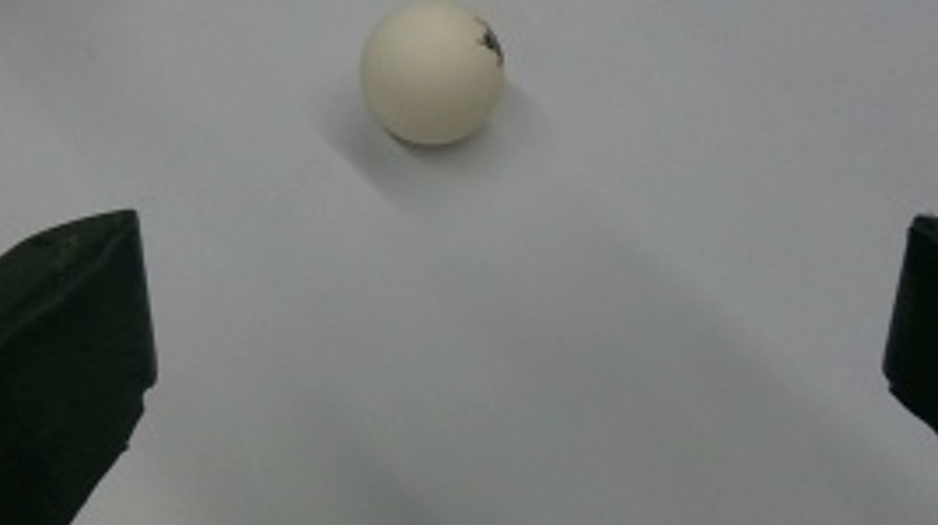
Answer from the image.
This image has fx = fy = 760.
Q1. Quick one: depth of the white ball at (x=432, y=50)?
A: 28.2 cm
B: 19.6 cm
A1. B

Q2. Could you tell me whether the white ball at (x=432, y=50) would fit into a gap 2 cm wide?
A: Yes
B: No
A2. B

